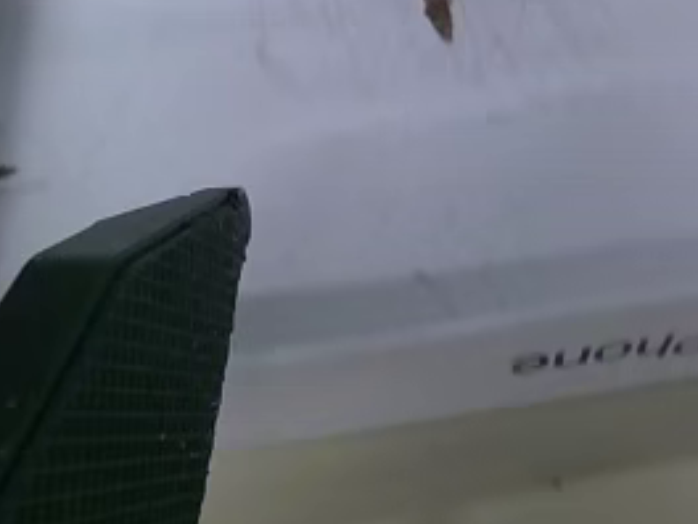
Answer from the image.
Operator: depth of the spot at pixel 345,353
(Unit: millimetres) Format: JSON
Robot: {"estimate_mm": 120}
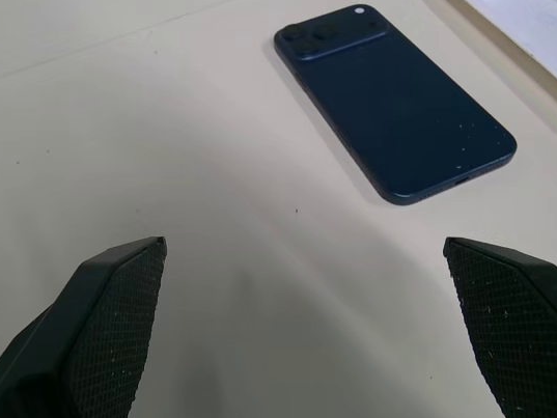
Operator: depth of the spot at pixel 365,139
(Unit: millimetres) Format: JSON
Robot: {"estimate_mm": 209}
